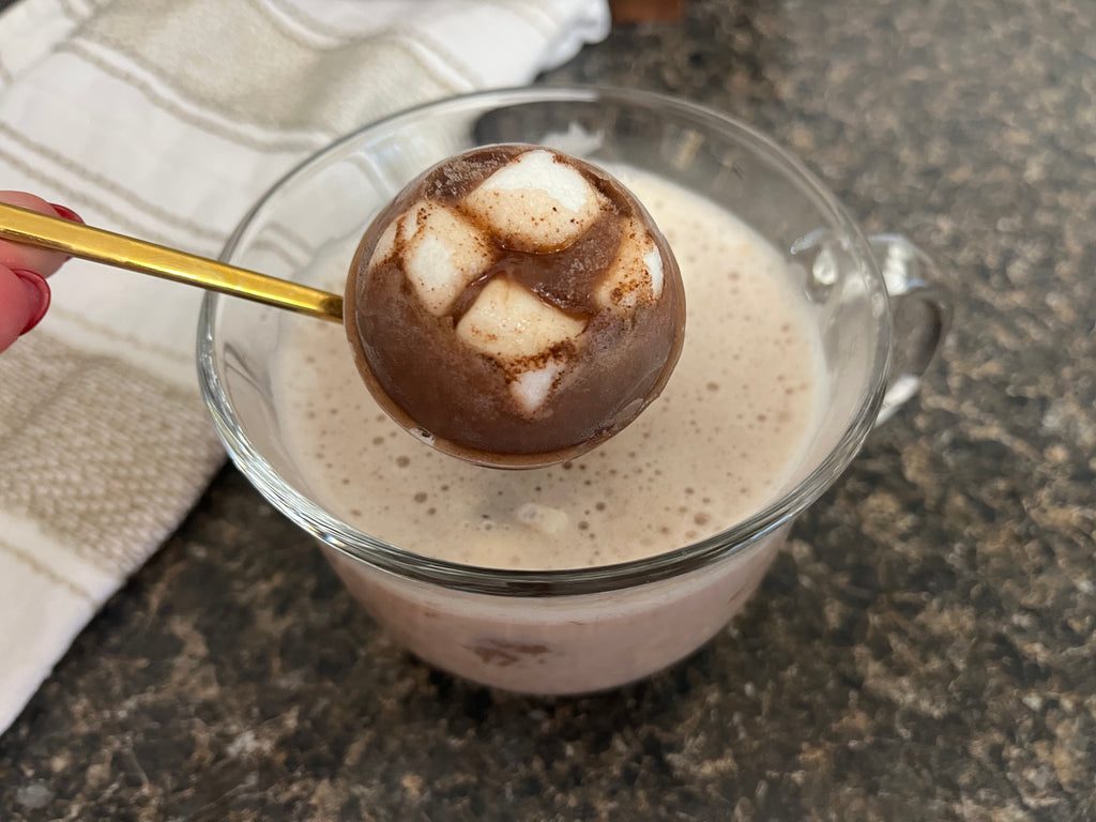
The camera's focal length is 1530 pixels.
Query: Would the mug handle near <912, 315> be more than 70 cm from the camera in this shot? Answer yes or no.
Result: No
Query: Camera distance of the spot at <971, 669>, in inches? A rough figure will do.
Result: 10 in
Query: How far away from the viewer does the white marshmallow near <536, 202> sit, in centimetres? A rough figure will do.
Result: 21 cm
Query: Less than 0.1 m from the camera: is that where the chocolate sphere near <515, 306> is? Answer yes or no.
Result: No
